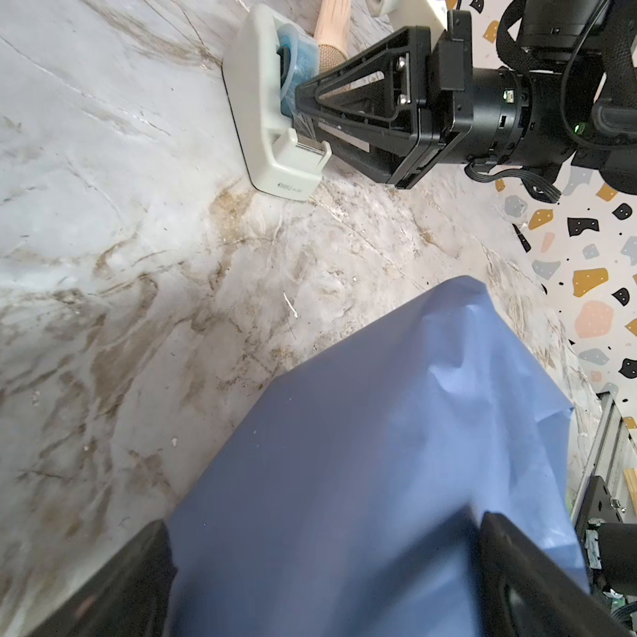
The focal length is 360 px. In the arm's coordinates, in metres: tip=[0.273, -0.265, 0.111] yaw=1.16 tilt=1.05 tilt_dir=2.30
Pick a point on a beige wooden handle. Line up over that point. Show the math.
Beige wooden handle: pixel (328, 32)
Spot straight below the gripper: (323, 545)
Error right in the image ≈ 0.052 m
Error up in the image ≈ 0.390 m
Image right, in the arm's axes = (cos(yaw), sin(yaw)) = (cos(1.16), sin(1.16)) = (0.399, 0.917)
Image up, in the arm's axes = (-sin(yaw), cos(yaw)) = (-0.917, 0.399)
Move = error right * image right + error up * image up = 0.052 * (0.399, 0.917) + 0.390 * (-0.917, 0.399) = (-0.337, 0.203) m
Target = tip + move = (0.273, -0.265) + (-0.337, 0.203) = (-0.064, -0.062) m
Distance to move = sqrt((-0.337)^2 + 0.203^2) = 0.393 m
Lined up before moving (within 0.02 m)? 0.393 >= 0.02, so no
